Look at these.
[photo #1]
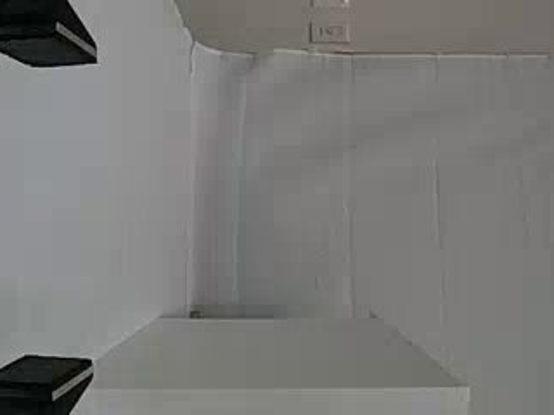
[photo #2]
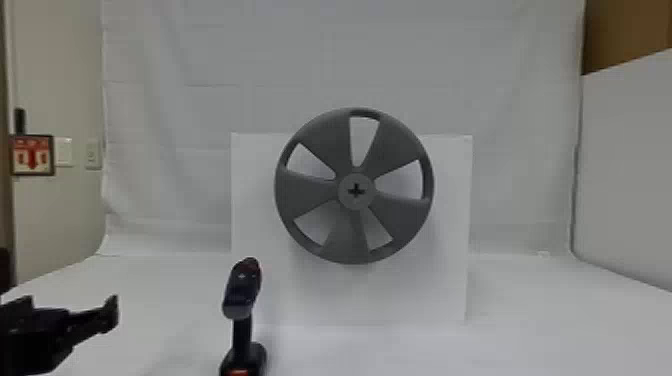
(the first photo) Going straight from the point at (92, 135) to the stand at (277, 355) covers 14 inches.
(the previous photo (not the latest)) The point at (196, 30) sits 44 inches from the camera.
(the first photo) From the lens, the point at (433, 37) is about 45 inches away.
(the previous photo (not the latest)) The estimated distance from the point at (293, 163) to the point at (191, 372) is 25 inches.
